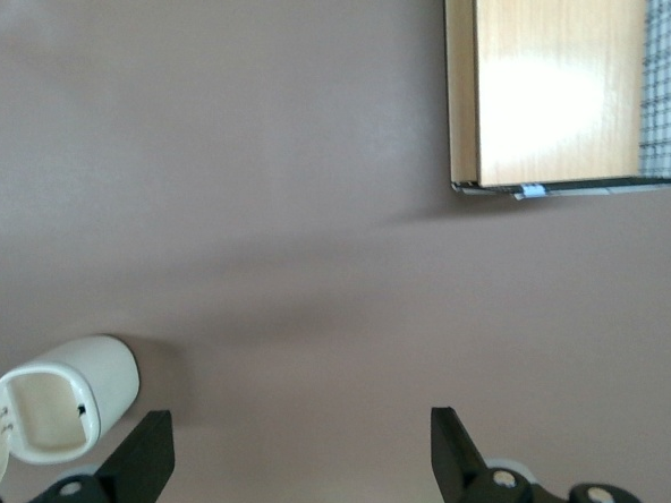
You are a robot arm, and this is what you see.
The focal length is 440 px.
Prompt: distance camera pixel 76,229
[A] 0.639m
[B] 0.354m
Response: [A]

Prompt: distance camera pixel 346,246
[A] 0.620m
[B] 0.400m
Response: [A]

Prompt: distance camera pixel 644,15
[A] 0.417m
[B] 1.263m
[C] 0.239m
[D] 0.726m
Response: [A]

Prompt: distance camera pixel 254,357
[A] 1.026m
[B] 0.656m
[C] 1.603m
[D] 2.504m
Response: [B]

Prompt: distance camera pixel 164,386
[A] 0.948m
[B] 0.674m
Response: [B]

